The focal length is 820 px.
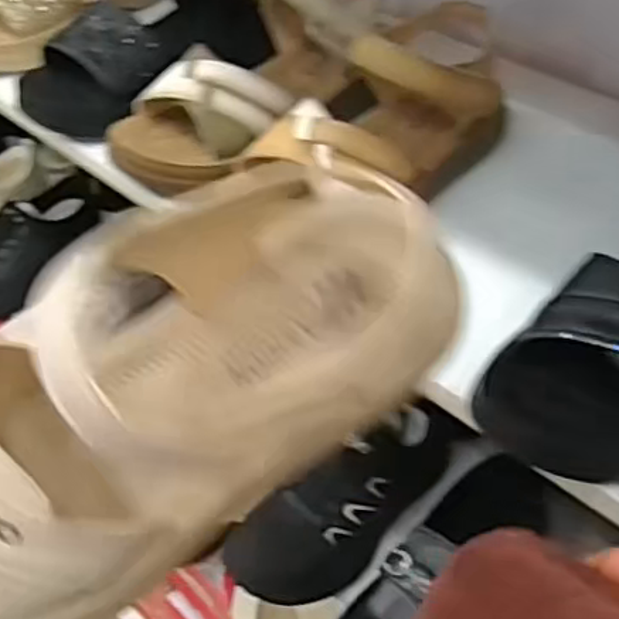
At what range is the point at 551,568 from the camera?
22.0 cm

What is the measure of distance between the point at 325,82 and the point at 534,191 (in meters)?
0.17

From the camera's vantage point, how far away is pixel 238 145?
521mm

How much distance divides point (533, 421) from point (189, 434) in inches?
8.16

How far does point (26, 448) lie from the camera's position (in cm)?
25.5

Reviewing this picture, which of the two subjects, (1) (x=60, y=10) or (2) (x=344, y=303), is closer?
(2) (x=344, y=303)

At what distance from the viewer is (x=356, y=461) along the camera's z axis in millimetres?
692

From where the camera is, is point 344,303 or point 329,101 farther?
point 329,101

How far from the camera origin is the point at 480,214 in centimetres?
59.6

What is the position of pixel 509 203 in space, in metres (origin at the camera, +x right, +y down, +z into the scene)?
(0.137, -0.075, 0.595)

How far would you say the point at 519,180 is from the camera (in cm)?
59.9

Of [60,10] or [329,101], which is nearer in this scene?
[329,101]

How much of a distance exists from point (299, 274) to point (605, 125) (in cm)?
43.5

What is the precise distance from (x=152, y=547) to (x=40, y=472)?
0.147ft

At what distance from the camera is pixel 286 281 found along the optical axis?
0.885 ft

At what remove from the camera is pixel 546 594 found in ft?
0.70

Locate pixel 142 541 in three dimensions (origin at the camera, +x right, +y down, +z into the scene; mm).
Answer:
(-52, 72, 248)

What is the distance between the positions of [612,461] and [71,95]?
0.43 meters

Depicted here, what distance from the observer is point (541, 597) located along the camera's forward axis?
21.3 cm

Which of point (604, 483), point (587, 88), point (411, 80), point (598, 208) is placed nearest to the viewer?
point (604, 483)

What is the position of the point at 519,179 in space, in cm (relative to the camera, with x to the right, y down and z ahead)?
(14.4, -9.2, 59.9)

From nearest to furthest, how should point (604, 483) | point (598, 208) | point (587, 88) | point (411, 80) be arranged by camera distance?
point (604, 483) < point (411, 80) < point (598, 208) < point (587, 88)

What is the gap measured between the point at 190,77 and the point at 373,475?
0.36 metres
